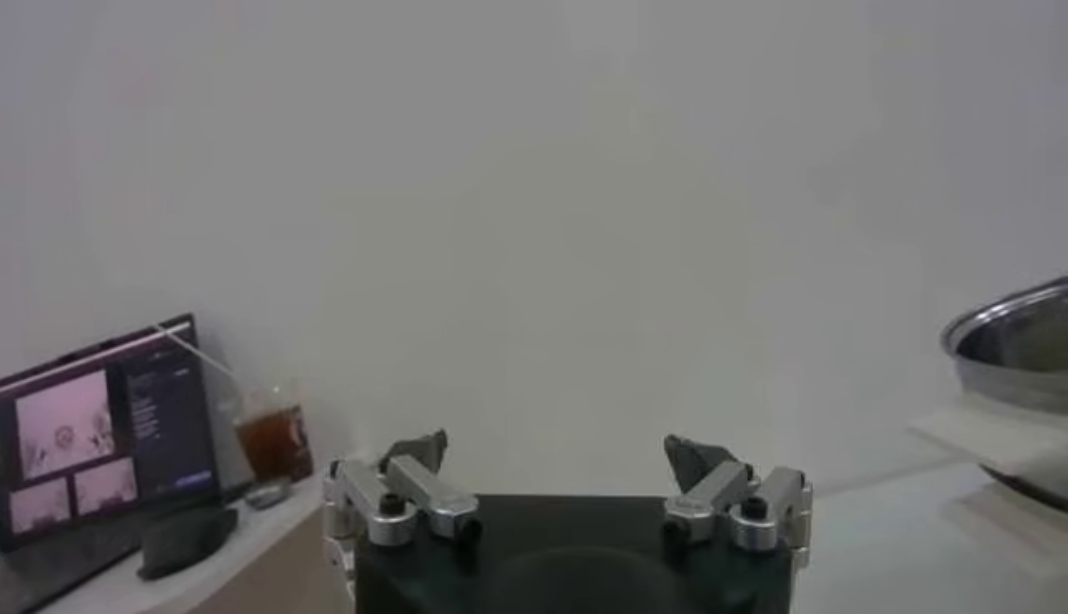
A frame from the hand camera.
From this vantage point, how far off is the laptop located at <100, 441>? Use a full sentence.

The z-distance from the camera to the laptop located at <100, 441> is 73.7 centimeters.

